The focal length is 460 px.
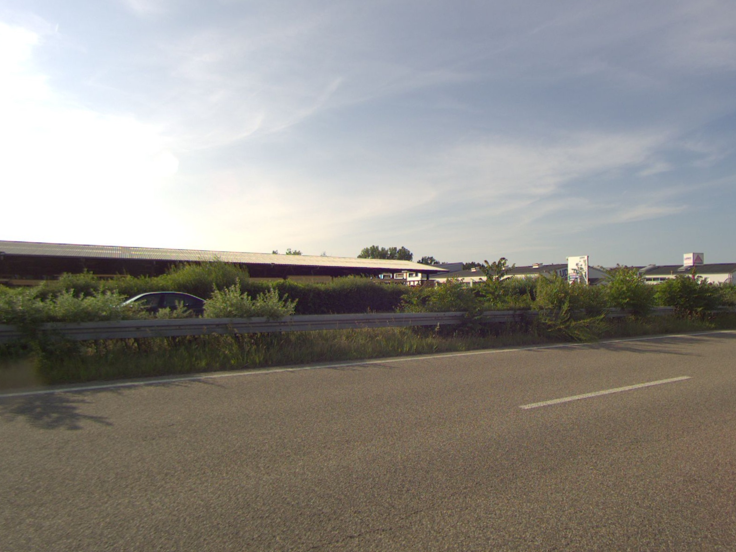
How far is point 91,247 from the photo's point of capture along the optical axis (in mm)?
59024

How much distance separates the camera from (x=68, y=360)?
7.57 m

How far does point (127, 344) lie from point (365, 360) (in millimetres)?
4147

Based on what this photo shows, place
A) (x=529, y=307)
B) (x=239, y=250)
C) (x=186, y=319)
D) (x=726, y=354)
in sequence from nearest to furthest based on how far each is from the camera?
(x=186, y=319), (x=726, y=354), (x=529, y=307), (x=239, y=250)

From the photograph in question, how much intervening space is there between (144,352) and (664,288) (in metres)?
17.9

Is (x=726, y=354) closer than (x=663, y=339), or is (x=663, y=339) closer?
(x=726, y=354)

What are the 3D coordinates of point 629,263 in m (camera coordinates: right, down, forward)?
(8.80, -0.40, 14.84)

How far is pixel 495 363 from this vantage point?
824 centimetres

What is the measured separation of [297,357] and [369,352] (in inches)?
58.6

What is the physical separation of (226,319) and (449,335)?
520 cm

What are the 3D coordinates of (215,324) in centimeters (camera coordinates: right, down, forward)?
(-291, 89, 902)

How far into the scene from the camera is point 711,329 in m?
14.5

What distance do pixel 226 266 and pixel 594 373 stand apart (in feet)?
86.6

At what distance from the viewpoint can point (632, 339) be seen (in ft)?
38.8

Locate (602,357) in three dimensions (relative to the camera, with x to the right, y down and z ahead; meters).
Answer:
(4.83, 1.61, 9.10)

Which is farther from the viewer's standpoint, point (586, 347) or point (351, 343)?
point (586, 347)

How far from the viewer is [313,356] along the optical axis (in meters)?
8.77

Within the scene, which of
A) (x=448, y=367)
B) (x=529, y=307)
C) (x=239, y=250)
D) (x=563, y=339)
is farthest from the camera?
(x=239, y=250)

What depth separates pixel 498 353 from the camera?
368 inches

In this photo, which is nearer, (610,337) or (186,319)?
(186,319)

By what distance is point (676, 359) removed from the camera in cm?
887

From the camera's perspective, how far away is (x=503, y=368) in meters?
7.79

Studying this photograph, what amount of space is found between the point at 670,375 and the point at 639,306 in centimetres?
923
